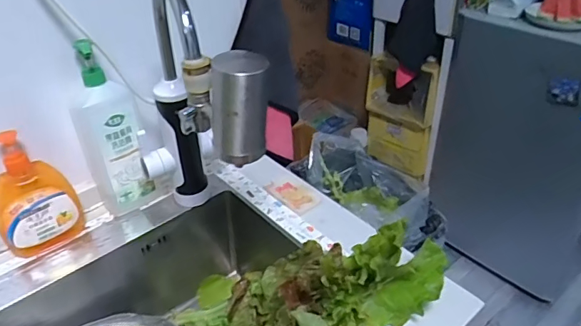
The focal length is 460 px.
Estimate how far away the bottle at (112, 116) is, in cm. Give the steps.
Edge pixels: (74, 41), (141, 207)
Actual span ~ 26.5 cm
Apparent span = sqrt((141 - 74)**2 + (207 - 41)**2) = 179 px
Depth = focal length * actual span / apparent span = 460 * 26.5 / 179 = 68.1 cm
